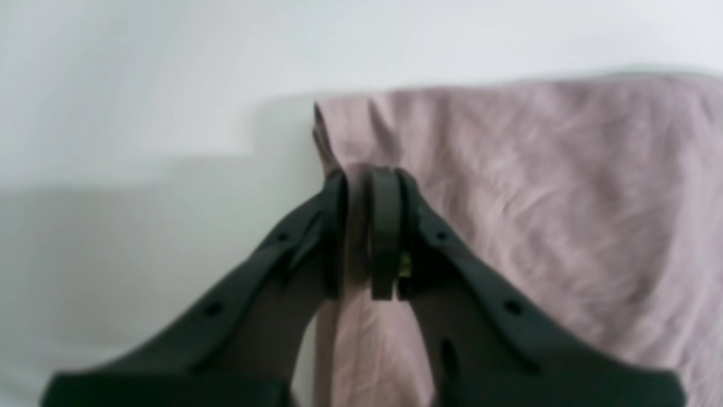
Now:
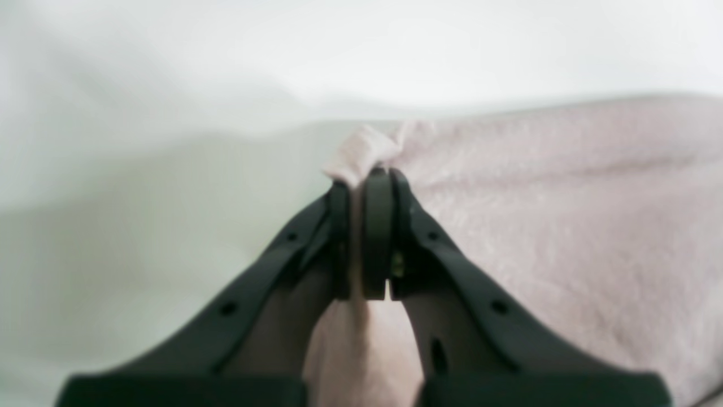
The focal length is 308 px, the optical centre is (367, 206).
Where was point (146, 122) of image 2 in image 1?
out of view
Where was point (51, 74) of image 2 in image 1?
out of view
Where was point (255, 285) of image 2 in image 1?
on the gripper
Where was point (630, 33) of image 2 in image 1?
out of view
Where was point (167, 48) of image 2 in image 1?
out of view
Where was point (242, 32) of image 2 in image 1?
out of view
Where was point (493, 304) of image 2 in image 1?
on the gripper
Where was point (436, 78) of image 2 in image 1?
out of view
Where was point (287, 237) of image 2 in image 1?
on the gripper
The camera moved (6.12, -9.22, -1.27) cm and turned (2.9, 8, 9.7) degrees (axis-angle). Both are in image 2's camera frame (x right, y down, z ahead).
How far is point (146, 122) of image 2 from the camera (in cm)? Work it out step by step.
Match in image 1: out of view, so can't triangulate
Depth ≈ 12.5 cm
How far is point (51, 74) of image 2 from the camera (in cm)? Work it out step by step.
Match in image 1: out of view, so can't triangulate
Depth ≈ 11.8 cm
